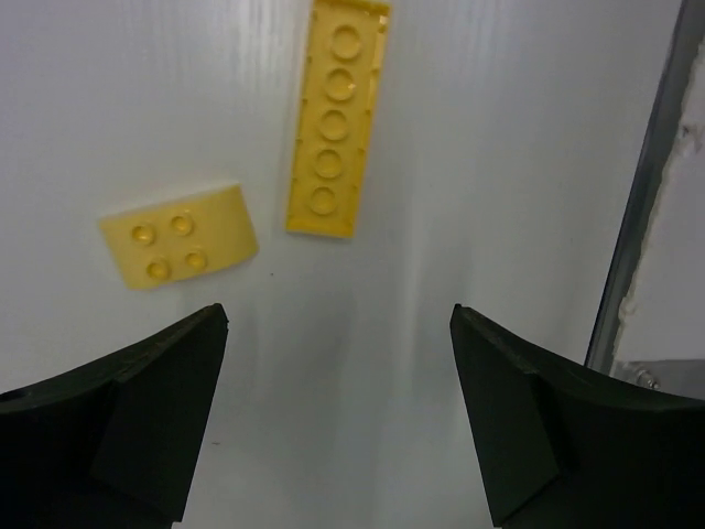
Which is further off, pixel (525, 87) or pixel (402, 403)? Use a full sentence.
Of the pair pixel (525, 87) and pixel (402, 403), the one farther out is pixel (402, 403).
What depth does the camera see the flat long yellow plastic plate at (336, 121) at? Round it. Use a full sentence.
The distance from the camera to the flat long yellow plastic plate at (336, 121) is 0.18 metres.
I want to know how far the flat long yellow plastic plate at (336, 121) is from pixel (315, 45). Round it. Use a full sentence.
Measured point to point, the flat long yellow plastic plate at (336, 121) and pixel (315, 45) are 0.03 metres apart.
